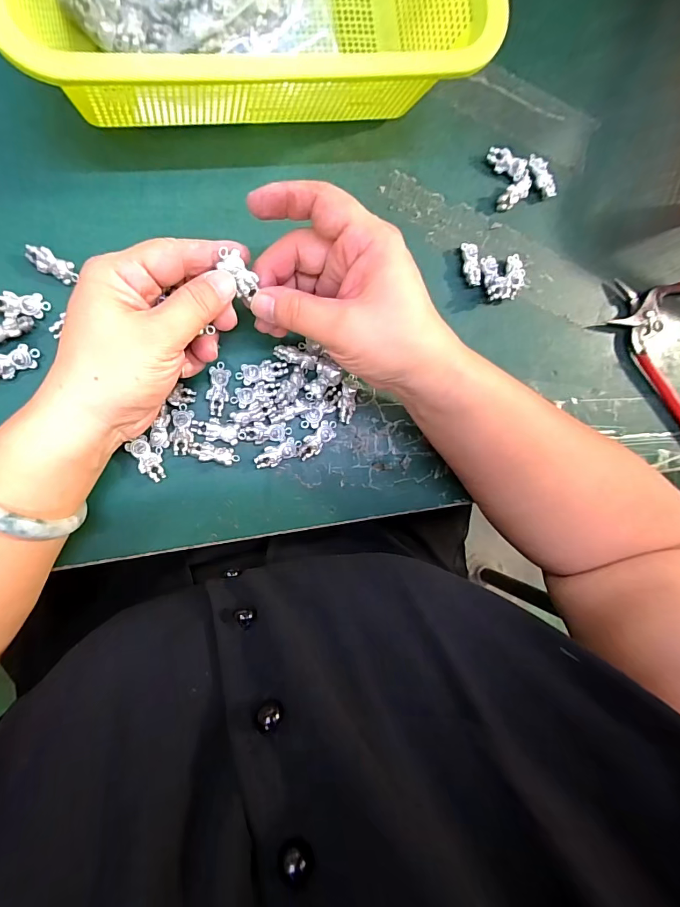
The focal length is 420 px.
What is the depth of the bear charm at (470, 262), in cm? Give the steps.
Endpoints: (467, 242), (473, 287)
True span ≈ 3.2 cm
Span in pixels = √((473 - 467)² + (287 - 242)²) = 45 px
Depth = focal length × true span / span in pixels = 420 × 3.2 / 45 = 29.9 cm
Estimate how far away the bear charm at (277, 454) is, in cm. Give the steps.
Endpoints: (254, 463), (301, 444)
True span ≈ 3.4 cm
Span in pixels = √((301 - 254)² + (463 - 444)²) = 51 px
Depth = focal length × true span / span in pixels = 420 × 3.4 / 51 = 28.0 cm
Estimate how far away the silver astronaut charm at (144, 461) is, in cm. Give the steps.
Endpoints: (133, 439), (161, 480)
True span ≈ 3.1 cm
Span in pixels = √((161 - 133)² + (480 - 439)²) = 50 px
Depth = focal length × true span / span in pixels = 420 × 3.1 / 50 = 26.0 cm
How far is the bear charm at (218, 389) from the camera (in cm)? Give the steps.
Endpoints: (221, 362), (215, 417)
True span ≈ 3.6 cm
Span in pixels = √((221 - 215)² + (417 - 362)²) = 55 px
Depth = focal length × true span / span in pixels = 420 × 3.6 / 55 = 27.5 cm
